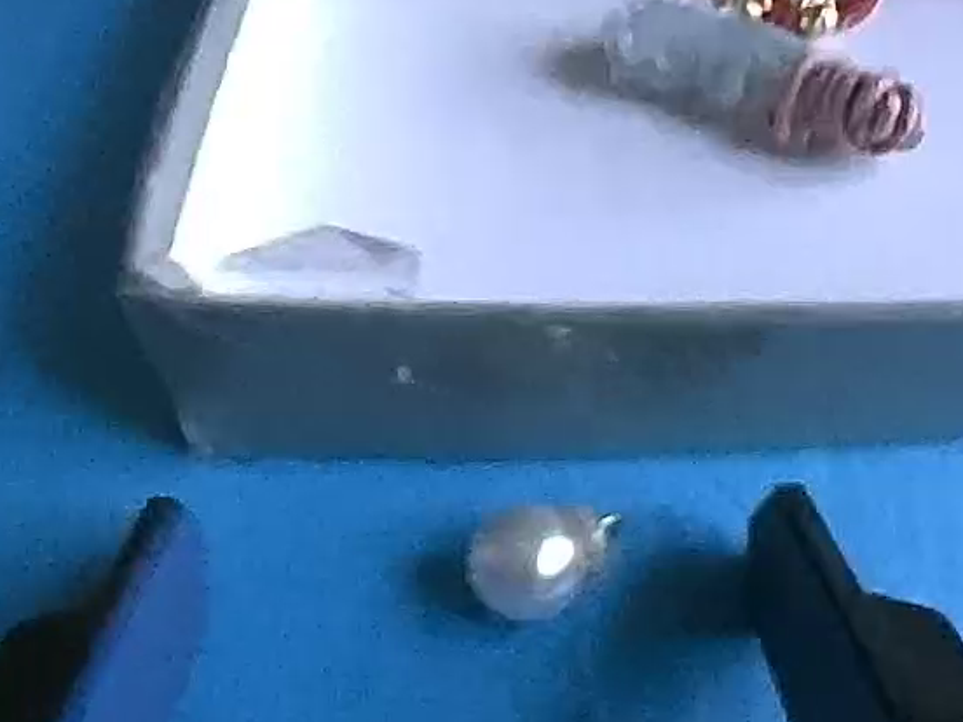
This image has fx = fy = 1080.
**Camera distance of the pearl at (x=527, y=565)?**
approximately 0.118m

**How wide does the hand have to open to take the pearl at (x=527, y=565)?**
approximately 0.017m

